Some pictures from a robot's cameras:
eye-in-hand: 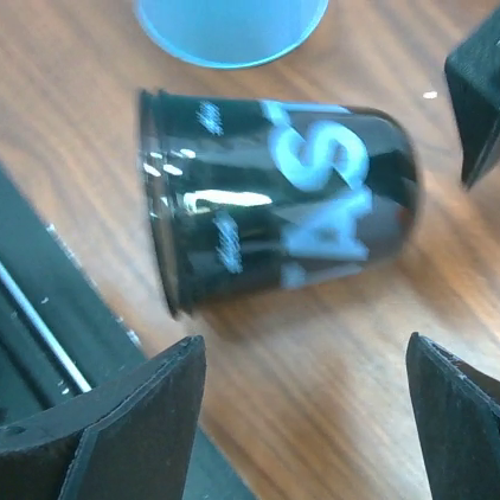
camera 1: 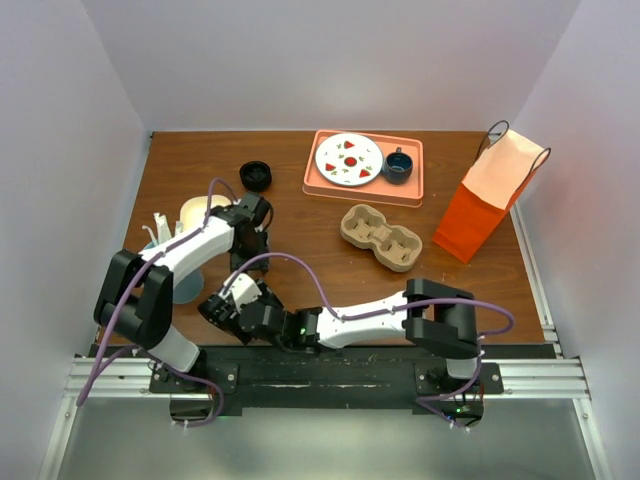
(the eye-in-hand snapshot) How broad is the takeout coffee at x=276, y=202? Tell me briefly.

The breadth of the takeout coffee at x=276, y=202 is about 6.6 centimetres.

